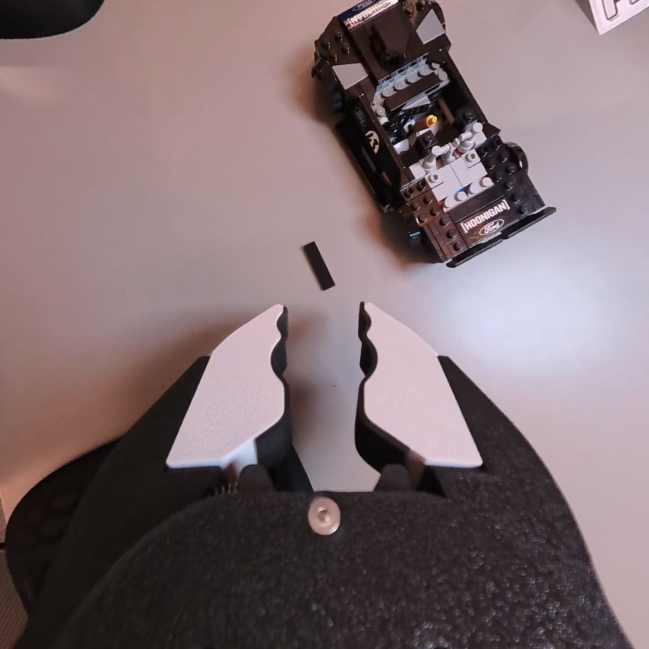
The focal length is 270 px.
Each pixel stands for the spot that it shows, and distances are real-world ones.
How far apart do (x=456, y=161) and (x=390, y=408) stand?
15.2 cm

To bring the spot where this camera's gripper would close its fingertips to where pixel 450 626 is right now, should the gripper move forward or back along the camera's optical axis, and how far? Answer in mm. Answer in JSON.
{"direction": "back", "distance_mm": 106}

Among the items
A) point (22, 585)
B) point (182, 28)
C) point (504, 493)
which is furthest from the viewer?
point (182, 28)

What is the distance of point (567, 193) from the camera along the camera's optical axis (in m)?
0.18

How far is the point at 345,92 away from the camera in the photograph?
15.5 centimetres

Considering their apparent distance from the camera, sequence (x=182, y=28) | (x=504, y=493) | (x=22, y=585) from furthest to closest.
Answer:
1. (x=182, y=28)
2. (x=22, y=585)
3. (x=504, y=493)

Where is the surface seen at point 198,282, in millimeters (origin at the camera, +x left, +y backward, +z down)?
(84, -182, -28)

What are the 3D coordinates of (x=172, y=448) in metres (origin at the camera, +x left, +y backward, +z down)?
(0.036, -0.065, 0.029)

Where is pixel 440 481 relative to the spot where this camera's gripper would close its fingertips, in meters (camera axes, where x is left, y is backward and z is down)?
(-0.025, 0.086, 0.042)

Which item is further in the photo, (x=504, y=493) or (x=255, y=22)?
(x=255, y=22)

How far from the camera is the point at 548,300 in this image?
17.6 centimetres

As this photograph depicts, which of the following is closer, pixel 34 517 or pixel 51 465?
pixel 34 517

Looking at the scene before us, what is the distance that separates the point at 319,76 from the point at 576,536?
24.2cm

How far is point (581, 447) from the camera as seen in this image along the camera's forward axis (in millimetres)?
174

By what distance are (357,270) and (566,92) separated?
178 mm

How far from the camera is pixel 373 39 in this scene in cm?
15.1

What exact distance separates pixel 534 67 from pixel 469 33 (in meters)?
0.05

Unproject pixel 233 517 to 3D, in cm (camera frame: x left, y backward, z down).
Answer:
(1.6, -4.9, 3.5)

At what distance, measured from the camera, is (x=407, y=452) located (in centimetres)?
6.4

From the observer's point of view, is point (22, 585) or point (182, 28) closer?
point (22, 585)

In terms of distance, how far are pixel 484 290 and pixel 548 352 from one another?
5.7 cm

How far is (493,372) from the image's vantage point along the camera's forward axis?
6.96 inches

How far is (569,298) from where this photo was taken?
176 millimetres

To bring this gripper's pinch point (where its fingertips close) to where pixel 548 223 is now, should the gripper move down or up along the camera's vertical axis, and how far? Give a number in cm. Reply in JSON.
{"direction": "up", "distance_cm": 5.8}

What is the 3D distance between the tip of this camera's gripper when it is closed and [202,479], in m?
0.10

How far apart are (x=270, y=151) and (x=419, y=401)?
0.18m

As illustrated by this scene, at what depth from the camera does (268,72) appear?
182 mm
